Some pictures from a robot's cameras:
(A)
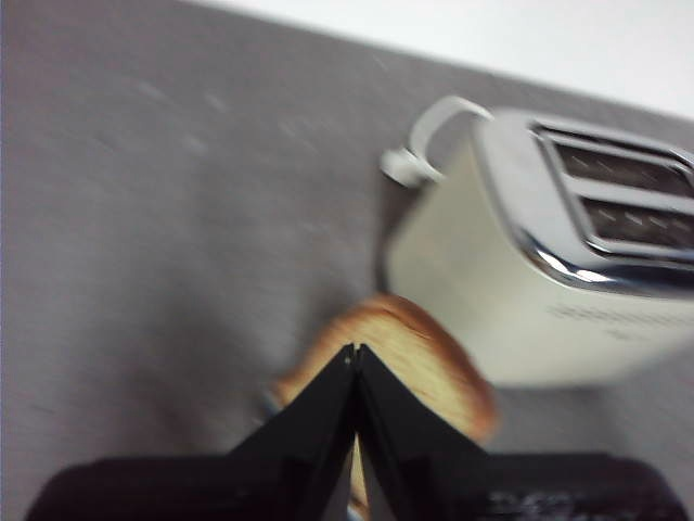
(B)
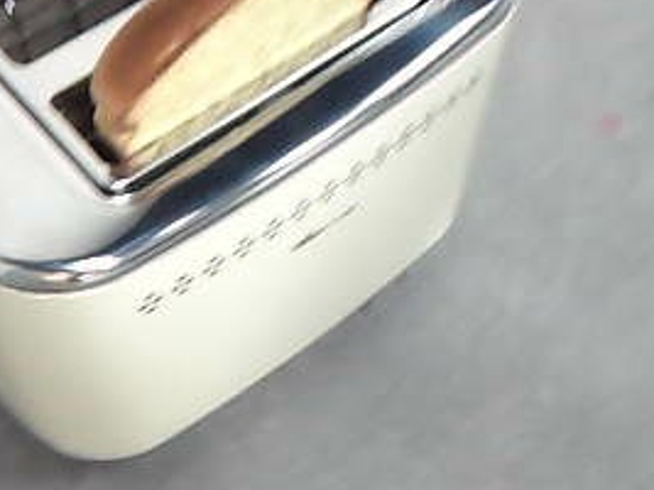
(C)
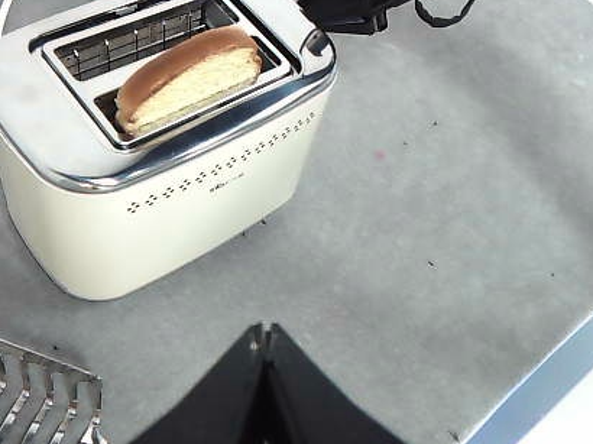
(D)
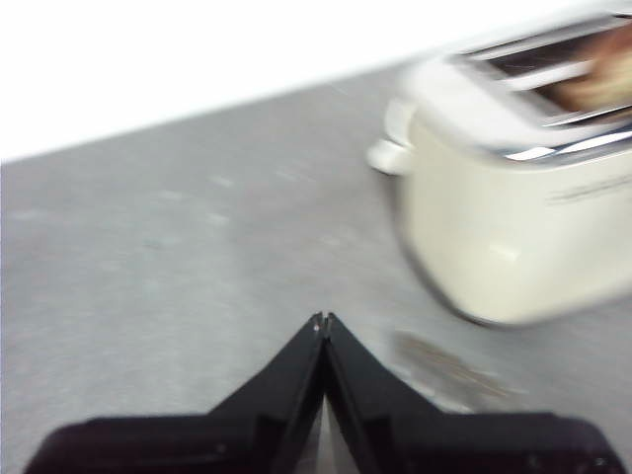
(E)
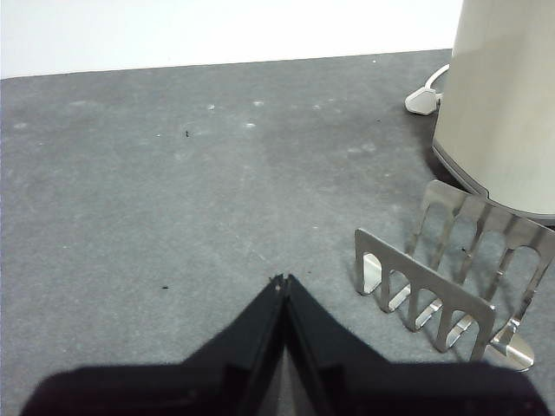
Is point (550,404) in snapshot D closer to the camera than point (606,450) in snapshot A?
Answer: Yep
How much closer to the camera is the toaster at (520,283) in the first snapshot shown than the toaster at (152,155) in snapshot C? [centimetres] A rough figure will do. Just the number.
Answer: 12
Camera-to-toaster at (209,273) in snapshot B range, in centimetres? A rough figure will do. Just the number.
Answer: 40
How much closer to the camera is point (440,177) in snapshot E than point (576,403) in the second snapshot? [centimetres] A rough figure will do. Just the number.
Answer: 16
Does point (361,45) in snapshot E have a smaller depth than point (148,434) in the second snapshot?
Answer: Nope
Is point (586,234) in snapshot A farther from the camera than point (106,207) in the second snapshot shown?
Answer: Nope
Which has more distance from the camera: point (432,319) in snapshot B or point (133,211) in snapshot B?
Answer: point (432,319) in snapshot B
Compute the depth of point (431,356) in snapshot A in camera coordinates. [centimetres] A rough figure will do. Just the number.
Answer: 26
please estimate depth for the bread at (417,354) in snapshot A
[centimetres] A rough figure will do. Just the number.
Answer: 27
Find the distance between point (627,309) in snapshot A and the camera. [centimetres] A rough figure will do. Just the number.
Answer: 31
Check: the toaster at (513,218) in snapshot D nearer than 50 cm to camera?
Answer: Yep
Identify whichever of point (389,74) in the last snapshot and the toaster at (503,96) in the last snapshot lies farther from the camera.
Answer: point (389,74) in the last snapshot
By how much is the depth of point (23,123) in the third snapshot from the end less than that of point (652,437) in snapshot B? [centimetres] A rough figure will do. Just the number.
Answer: 13
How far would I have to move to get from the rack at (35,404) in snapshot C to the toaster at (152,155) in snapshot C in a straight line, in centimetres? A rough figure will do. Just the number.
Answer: 22
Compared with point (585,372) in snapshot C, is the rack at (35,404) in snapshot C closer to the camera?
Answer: Yep
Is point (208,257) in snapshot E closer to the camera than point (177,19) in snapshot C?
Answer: Yep
